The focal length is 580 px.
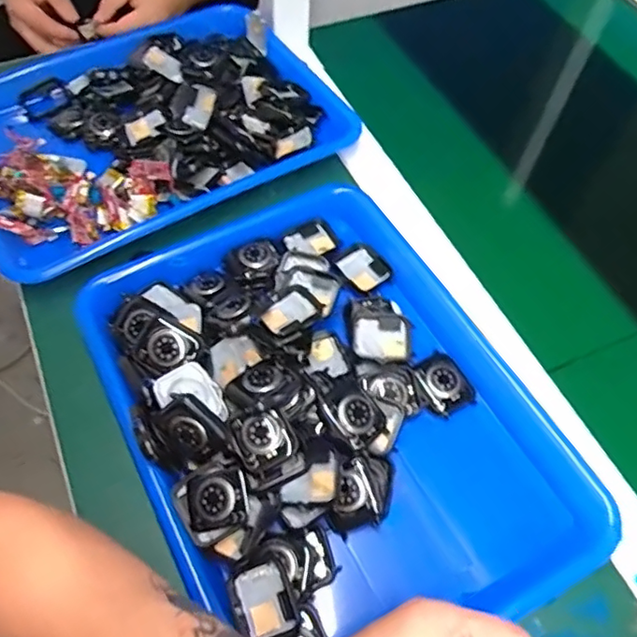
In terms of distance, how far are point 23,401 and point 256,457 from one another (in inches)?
37.81

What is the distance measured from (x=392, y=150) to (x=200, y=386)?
61.6cm

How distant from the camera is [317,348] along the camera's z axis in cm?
42.9

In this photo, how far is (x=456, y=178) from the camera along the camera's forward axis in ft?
3.075

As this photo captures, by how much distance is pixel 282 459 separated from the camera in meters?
0.348

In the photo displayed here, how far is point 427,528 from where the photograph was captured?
38.0cm

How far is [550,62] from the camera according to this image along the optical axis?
0.808 metres

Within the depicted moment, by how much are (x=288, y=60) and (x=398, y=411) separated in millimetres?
406

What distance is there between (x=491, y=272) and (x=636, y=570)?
72.7cm

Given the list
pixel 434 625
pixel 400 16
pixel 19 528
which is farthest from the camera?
pixel 400 16

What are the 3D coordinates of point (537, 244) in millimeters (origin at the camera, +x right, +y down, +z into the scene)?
(374, -126, 1009)

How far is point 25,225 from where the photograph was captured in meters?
0.461

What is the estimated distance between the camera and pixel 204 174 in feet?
1.631

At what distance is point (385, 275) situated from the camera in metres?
0.461

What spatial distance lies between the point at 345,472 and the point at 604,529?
0.156 meters

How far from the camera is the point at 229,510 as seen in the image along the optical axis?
33.3 centimetres

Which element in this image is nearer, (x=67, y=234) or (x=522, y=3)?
(x=67, y=234)

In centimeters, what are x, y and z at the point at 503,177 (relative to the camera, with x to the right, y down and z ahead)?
(29.8, -22.7, 95.0)

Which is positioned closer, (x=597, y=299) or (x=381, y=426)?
(x=381, y=426)

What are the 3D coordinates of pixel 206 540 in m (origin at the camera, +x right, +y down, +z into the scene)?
(-0.066, 0.130, 0.335)

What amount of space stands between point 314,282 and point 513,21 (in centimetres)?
53.3

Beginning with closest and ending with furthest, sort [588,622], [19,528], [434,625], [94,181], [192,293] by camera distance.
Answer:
[434,625] < [19,528] < [588,622] < [192,293] < [94,181]

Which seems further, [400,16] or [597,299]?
[597,299]
